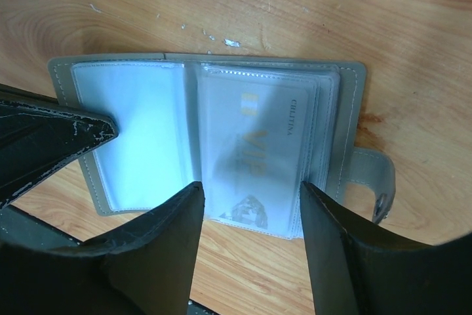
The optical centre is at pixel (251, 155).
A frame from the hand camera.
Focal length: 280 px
Operator: In millimeters, what are the coordinates of the white credit card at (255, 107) in a camera-aligned frame (x right, y down, z forward) whose origin is the gripper's fingertip point?
Robot: (8, -42, -10)
